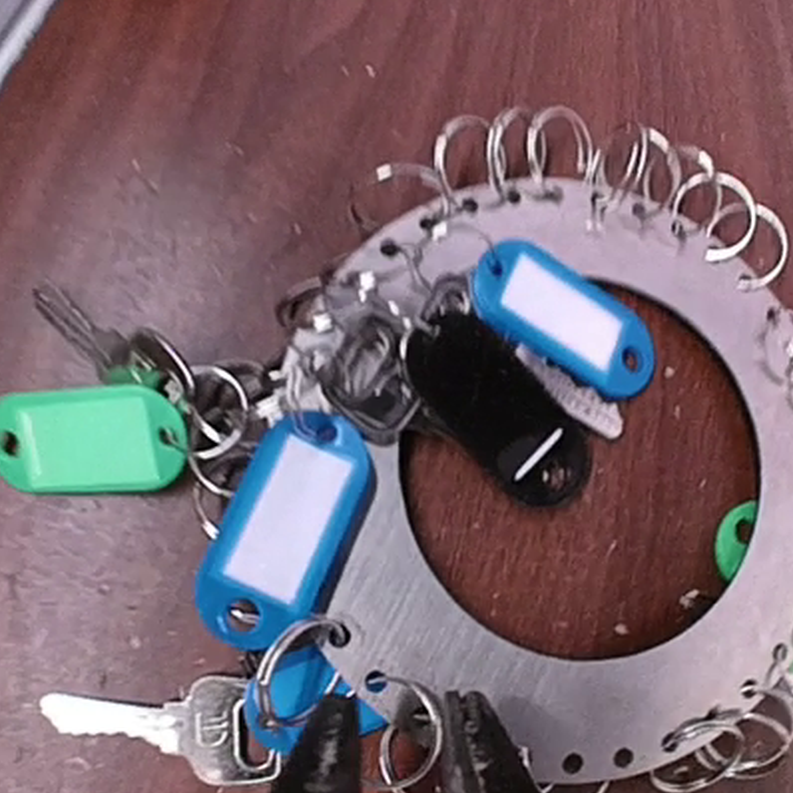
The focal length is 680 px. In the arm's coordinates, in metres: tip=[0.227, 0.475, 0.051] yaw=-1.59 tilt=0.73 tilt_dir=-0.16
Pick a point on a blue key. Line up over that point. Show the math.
Blue key: pixel (299, 682)
Going straight down, the gripper lands at: (382, 689)
Offset right in the image: about -0.017 m
Offset up in the image: about 0.002 m
Image right, in the arm's axes = (cos(yaw), sin(yaw)) = (cos(-1.59), sin(-1.59)) = (-0.019, -1.000)
Image up, in the arm's axes = (-sin(yaw), cos(yaw)) = (1.000, -0.019)
Move = offset right * image right + offset up * image up = -0.017 * (-0.019, -1.000) + 0.002 * (1.000, -0.019) = (0.002, 0.017) m
New position = tip + move = (0.227, 0.475) + (0.002, 0.017) = (0.229, 0.492) m
Distance to move = sqrt(0.002^2 + 0.017^2) = 0.017 m
Lined up before moving (within 0.02 m)? 0.017 < 0.02, so yes
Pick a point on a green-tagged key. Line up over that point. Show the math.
Green-tagged key: pixel (114, 439)
Going straight down, the gripper lands at: (382, 689)
Offset right in the image: about -0.054 m
Offset up in the image: about 0.049 m
Image right, in the arm's axes = (cos(yaw), sin(yaw)) = (cos(-1.59), sin(-1.59)) = (-0.019, -1.000)
Image up, in the arm's axes = (-sin(yaw), cos(yaw)) = (1.000, -0.019)
Move = offset right * image right + offset up * image up = -0.054 * (-0.019, -1.000) + 0.049 * (1.000, -0.019) = (0.050, 0.053) m
New position = tip + move = (0.227, 0.475) + (0.050, 0.053) = (0.277, 0.528) m
Distance to move = sqrt(0.050^2 + 0.053^2) = 0.073 m
Lined up before moving (within 0.02 m)? 0.073 >= 0.02, so no
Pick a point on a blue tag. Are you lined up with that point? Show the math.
Blue tag: pixel (527, 293)
Going straight down, the gripper lands at: (382, 689)
Offset right in the image: about 0.031 m
Offset up in the image: about 0.082 m
Image right, in the arm's axes = (cos(yaw), sin(yaw)) = (cos(-1.59), sin(-1.59)) = (-0.019, -1.000)
Image up, in the arm's axes = (-sin(yaw), cos(yaw)) = (1.000, -0.019)
Move = offset right * image right + offset up * image up = 0.031 * (-0.019, -1.000) + 0.082 * (1.000, -0.019) = (0.081, -0.033) m
New position = tip + move = (0.227, 0.475) + (0.081, -0.033) = (0.308, 0.442) m
Distance to move = sqrt(0.081^2 + (-0.033)^2) = 0.087 m
Lined up (within 0.02 m)? 0.087 >= 0.02, so no
